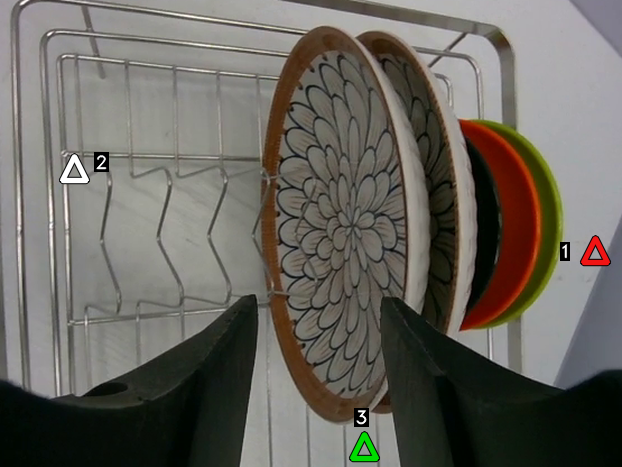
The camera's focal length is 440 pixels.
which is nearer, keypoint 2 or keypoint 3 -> keypoint 2
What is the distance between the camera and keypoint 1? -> about 48.2 centimetres
